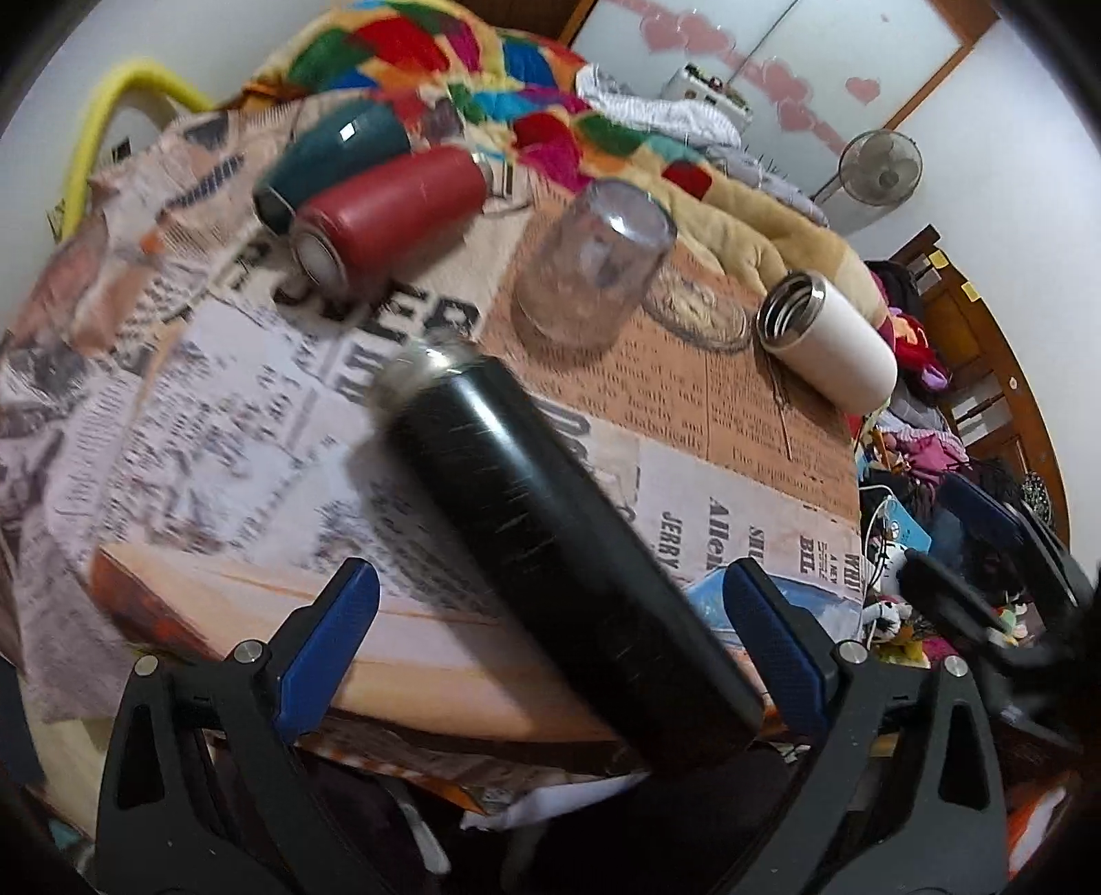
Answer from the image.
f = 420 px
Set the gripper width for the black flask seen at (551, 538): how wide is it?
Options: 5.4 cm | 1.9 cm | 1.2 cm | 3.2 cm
5.4 cm
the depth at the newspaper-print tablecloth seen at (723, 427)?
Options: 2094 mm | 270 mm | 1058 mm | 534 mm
270 mm
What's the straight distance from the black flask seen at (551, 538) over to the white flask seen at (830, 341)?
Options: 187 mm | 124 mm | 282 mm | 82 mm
282 mm
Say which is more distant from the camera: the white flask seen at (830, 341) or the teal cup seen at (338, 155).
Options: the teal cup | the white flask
the white flask
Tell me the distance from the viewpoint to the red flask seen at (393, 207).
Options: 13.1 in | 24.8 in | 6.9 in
6.9 in
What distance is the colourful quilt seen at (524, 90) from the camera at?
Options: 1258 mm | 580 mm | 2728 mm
580 mm
